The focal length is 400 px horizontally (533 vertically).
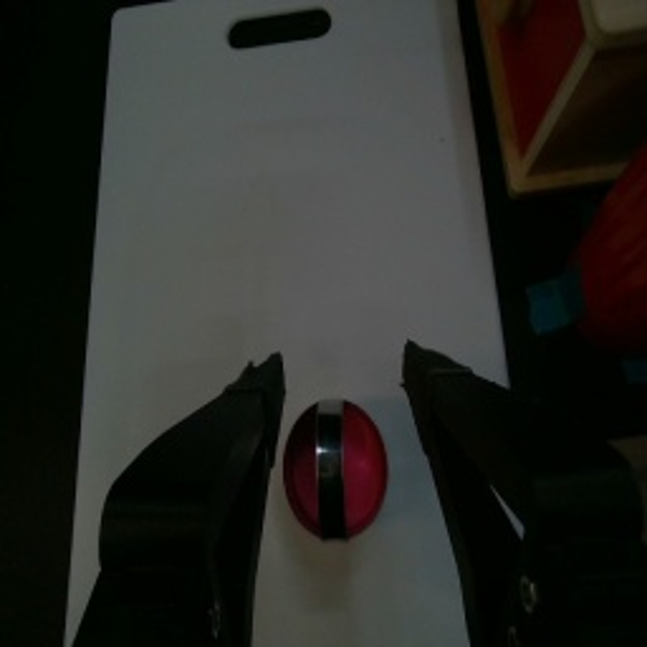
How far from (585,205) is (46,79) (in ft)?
1.29

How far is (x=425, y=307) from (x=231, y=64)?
19.3cm

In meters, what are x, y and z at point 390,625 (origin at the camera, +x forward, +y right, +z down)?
(0.210, 0.036, 0.121)

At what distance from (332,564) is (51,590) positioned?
164 millimetres

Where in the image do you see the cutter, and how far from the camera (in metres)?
(337, 471), 0.162 metres

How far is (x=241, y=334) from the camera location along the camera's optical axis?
0.25 meters

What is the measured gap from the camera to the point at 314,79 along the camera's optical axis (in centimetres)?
27.9

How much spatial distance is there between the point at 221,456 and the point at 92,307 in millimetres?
223

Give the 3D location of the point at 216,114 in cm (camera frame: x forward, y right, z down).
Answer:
(28.1, -7.6, -11.2)

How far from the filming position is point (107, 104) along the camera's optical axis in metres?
0.29

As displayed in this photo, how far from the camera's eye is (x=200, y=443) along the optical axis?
0.284 ft

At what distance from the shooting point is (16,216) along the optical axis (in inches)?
11.06

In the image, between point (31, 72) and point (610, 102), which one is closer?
point (610, 102)

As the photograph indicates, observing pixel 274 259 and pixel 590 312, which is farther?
pixel 274 259

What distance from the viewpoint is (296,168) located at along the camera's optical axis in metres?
0.27

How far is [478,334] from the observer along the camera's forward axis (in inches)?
9.27

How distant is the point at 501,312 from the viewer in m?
0.24

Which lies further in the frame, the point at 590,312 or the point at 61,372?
the point at 61,372
